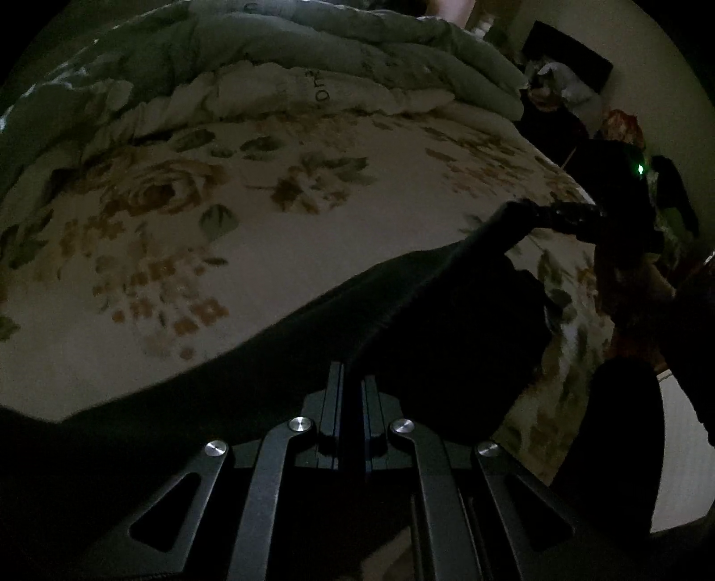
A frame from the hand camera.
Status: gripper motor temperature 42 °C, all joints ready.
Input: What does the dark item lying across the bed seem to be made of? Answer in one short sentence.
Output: It seems to be made of soft fabric.
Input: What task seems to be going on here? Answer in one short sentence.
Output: A dark piece of cloth on a bed seems to be being handled with grippers, perhaps to fold or spread it.
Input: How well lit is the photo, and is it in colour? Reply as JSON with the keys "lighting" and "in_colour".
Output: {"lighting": "dim", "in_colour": true}
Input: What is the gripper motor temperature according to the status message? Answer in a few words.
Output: 42 °C
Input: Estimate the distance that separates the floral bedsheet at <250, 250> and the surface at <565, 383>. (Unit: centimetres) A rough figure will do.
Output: About 35 cm
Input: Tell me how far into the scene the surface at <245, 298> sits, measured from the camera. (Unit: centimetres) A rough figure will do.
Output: About 22 cm
